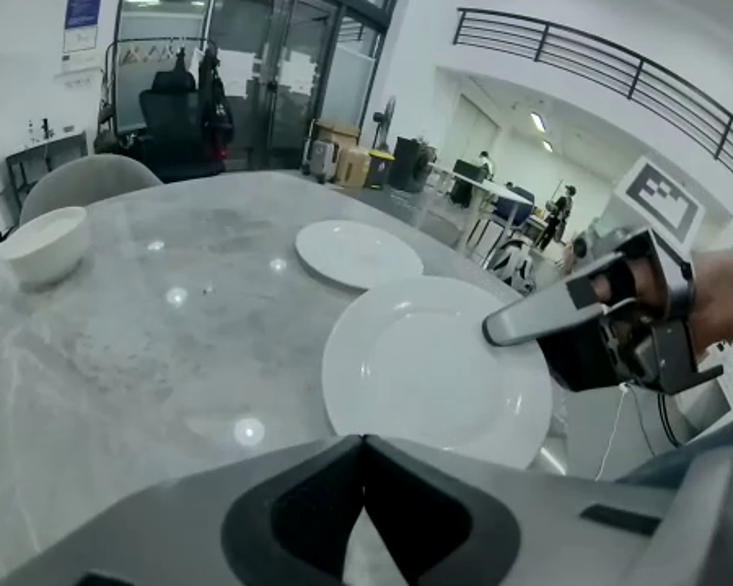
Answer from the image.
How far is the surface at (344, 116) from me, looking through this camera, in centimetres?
approx. 351.0 centimetres
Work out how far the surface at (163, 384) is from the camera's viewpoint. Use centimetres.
approx. 12.1 centimetres
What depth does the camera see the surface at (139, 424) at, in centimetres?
approx. 9.8 centimetres
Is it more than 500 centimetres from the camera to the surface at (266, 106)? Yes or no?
no
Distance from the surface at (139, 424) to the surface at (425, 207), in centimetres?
approx. 209.7 centimetres
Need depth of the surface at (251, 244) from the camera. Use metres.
approx. 0.268 metres
